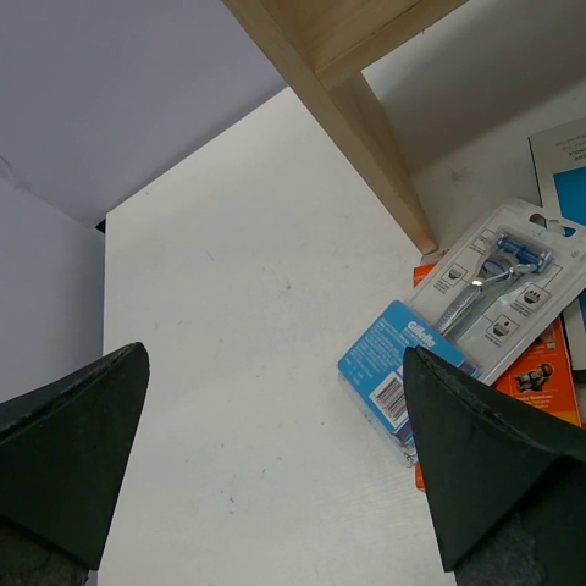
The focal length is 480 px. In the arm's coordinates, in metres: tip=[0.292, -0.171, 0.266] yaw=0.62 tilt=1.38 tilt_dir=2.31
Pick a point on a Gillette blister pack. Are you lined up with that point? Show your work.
Gillette blister pack: at (479, 305)
Spot straight below the gripper: (474, 459)
Gap right in the picture: about 0.029 m
Gap up in the picture: about 0.095 m
Picture right, in the arm's axes = (cos(yaw), sin(yaw)) = (cos(0.62), sin(0.62)) = (0.814, 0.581)
Picture up, in the arm's axes = (-sin(yaw), cos(yaw)) = (-0.581, 0.814)
Move = gap right * picture right + gap up * picture up = 0.029 * (0.814, 0.581) + 0.095 * (-0.581, 0.814) = (-0.032, 0.094) m
New position = tip + move = (0.292, -0.171) + (-0.032, 0.094) = (0.260, -0.077) m
Length of the move = sqrt((-0.032)^2 + 0.094^2) = 0.099 m
Lined up (within 0.02 m)? 0.099 >= 0.02, so no
